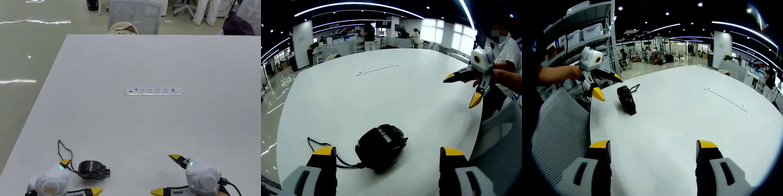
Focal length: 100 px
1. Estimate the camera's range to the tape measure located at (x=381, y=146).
approximately 0.129 m
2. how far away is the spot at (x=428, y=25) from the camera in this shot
approximately 4.675 m
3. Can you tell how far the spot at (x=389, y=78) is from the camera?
approximately 0.458 m
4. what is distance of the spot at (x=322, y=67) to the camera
approximately 0.622 m
